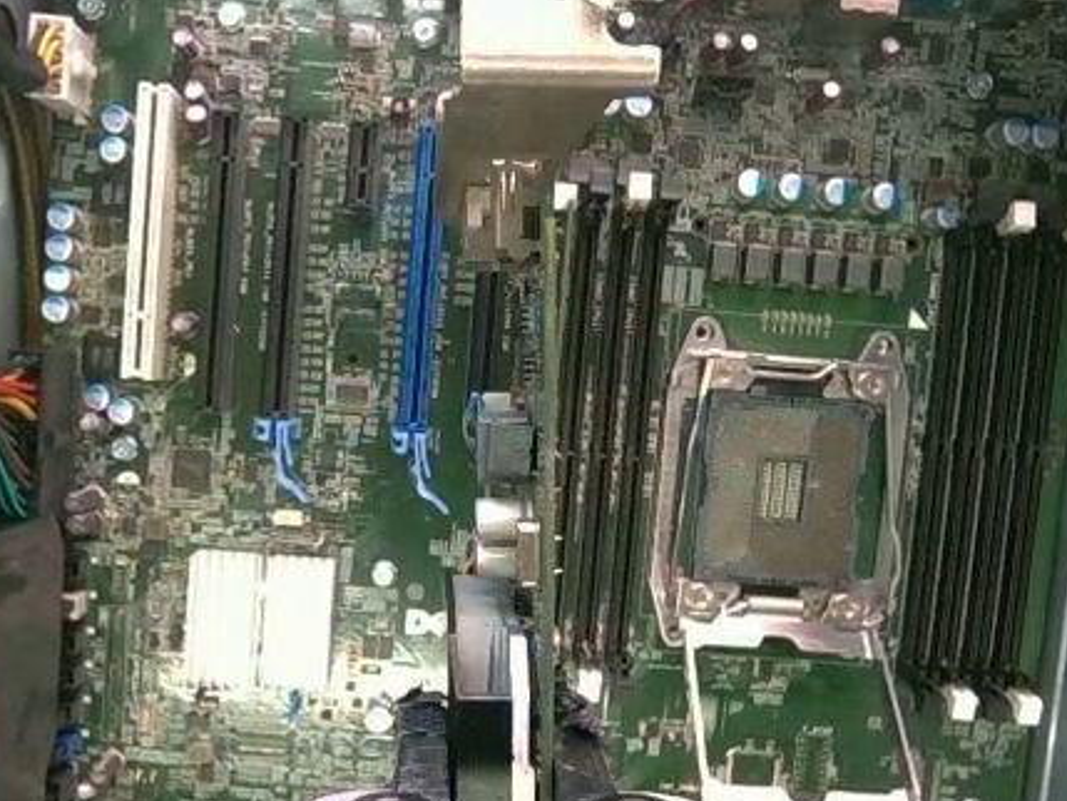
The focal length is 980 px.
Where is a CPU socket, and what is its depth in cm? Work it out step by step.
Location: (779, 481)
Edges: (769, 638), (789, 358)
Size in the image = sqrt((789 - 769)^2 + (638 - 358)^2) = 281 px
Real size: about 8.6 cm
Depth = focal length * real size / size in the image = 980 * 8.6 / 281 = 30.0 cm
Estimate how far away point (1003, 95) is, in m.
0.299
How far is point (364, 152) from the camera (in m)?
0.290
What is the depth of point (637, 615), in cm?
30.7
